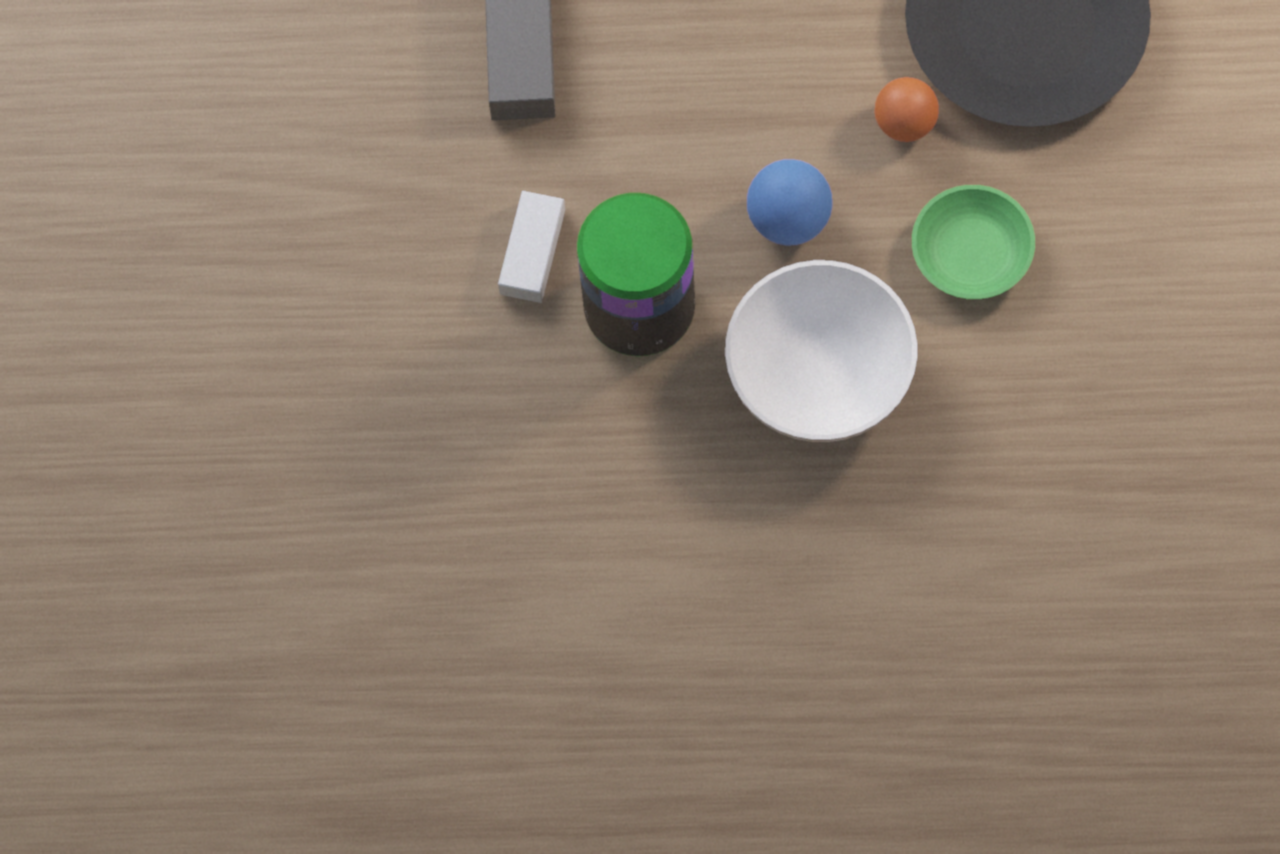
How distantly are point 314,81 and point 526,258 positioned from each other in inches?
7.97

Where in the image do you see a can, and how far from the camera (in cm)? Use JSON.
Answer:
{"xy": [636, 273], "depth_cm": 271.1}

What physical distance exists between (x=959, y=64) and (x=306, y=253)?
457 mm

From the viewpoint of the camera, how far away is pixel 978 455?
9.118 ft

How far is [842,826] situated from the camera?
2.697 meters

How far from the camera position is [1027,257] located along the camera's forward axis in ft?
9.211

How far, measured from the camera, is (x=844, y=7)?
2.892 meters

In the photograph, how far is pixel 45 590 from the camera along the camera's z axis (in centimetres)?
276.6

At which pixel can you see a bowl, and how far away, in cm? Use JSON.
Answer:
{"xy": [973, 241], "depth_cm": 282.6}

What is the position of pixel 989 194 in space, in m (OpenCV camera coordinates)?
(0.232, -0.154, 2.825)

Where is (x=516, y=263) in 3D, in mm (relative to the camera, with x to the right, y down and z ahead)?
(-82, -108, 2814)

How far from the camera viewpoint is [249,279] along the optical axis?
283.6 centimetres

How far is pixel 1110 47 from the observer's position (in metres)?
2.864

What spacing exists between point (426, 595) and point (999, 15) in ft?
1.830

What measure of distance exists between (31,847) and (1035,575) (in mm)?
666

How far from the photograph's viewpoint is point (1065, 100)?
284.9 centimetres
